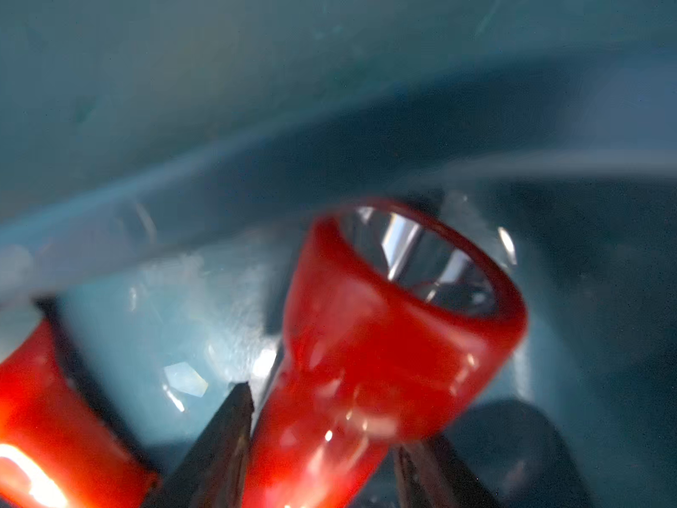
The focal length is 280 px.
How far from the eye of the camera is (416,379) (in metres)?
0.065

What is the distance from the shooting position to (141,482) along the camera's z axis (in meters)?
0.122

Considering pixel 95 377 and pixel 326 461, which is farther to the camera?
pixel 95 377

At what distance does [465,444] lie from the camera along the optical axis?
0.396 ft

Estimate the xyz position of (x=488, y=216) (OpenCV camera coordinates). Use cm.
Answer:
(4.2, -1.0, 8.6)

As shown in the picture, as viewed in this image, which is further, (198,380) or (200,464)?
(198,380)

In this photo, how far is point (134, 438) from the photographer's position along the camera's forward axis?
0.130 meters

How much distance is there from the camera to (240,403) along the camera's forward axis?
0.083m

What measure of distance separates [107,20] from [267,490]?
4.97 inches

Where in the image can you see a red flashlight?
(381,343)

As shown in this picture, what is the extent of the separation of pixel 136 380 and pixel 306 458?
0.091 m

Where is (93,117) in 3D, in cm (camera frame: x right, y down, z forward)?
(-7.5, -3.9, 7.9)

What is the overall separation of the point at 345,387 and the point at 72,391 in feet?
0.374

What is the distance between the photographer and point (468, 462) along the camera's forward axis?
0.408ft

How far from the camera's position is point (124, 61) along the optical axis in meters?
0.073

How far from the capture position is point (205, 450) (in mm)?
66

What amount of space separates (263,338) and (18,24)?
4.53 inches

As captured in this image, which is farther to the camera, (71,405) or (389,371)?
(71,405)
